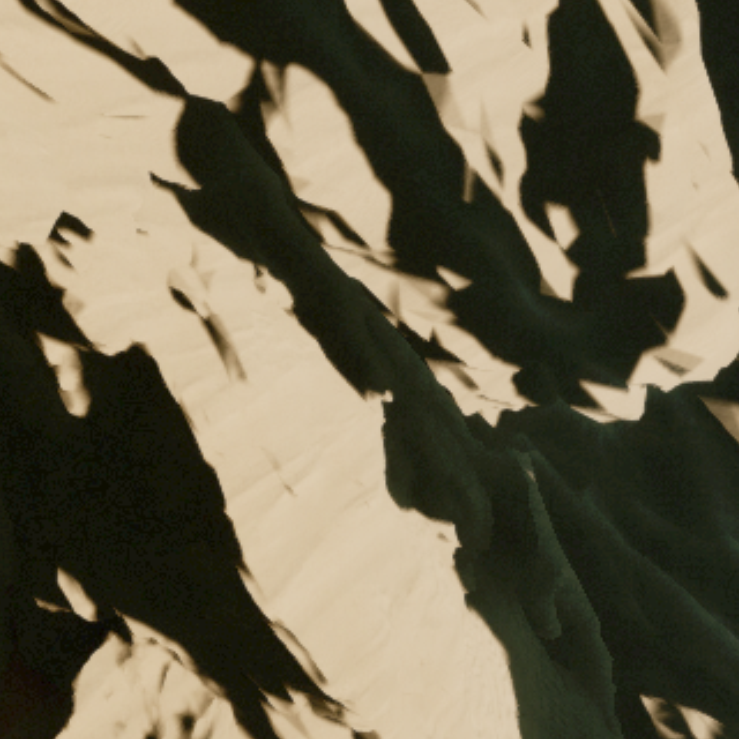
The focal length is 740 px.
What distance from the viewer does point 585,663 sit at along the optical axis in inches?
1135

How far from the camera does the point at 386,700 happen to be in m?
14.3

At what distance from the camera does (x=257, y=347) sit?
12905mm

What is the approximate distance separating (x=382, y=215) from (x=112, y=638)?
403 inches

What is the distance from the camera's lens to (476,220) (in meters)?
12.5

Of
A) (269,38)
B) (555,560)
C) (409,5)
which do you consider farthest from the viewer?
(555,560)

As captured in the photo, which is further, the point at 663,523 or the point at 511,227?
the point at 663,523

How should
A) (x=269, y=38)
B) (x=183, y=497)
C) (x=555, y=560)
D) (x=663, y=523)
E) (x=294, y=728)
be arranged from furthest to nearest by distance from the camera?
(x=555, y=560) → (x=663, y=523) → (x=294, y=728) → (x=183, y=497) → (x=269, y=38)

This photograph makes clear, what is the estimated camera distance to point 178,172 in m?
11.9

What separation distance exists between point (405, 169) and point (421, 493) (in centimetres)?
941

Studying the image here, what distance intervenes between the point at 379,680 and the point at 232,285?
7.86m

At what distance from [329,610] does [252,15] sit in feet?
33.6

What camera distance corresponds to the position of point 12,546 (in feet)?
57.7

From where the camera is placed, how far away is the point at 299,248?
15.1 metres

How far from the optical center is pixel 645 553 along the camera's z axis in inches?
798

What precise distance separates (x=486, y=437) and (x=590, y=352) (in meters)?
5.21

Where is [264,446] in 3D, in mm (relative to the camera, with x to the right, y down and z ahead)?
(-1849, 1302, 12883)

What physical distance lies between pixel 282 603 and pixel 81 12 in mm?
9563

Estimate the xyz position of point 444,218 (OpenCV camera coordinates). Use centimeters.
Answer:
(127, -263, 1260)

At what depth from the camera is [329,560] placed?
1412 cm

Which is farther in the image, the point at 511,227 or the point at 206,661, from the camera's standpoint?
the point at 206,661

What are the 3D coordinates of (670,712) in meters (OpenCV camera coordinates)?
(8.06, 9.14, 20.84)

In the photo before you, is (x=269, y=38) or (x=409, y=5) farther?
(x=269, y=38)
